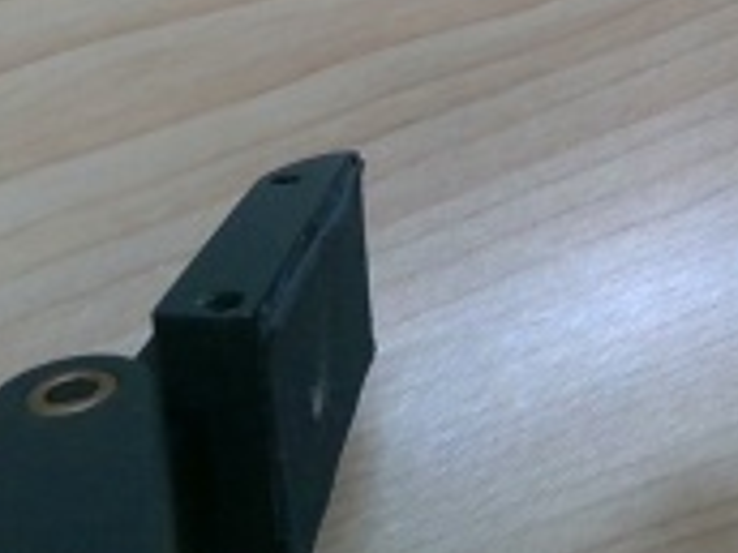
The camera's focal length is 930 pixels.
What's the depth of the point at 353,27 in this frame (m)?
Approx. 0.155 m
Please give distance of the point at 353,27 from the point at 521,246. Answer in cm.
Approx. 4.8 cm
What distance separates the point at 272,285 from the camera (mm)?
Approx. 80 mm
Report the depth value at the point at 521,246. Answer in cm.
Approx. 13.6 cm
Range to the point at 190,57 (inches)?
Approx. 6.0 in
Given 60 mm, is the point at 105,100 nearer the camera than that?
No
